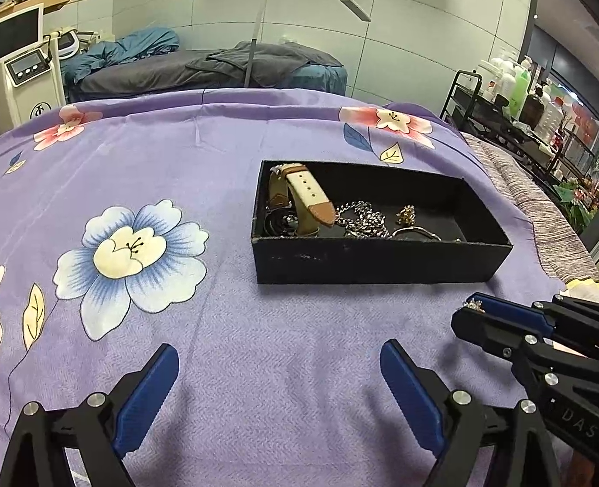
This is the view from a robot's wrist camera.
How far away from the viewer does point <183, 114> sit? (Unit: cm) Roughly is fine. 36 cm from the camera.
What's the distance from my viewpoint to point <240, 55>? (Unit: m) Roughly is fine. The camera is 0.71 m from point <240, 55>.
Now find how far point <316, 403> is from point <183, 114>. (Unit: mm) Straight line: 426 mm.
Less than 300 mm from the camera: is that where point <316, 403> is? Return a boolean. True
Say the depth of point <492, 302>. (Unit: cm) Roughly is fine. The camera is 12 cm from point <492, 302>.
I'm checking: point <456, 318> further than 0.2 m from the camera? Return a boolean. False
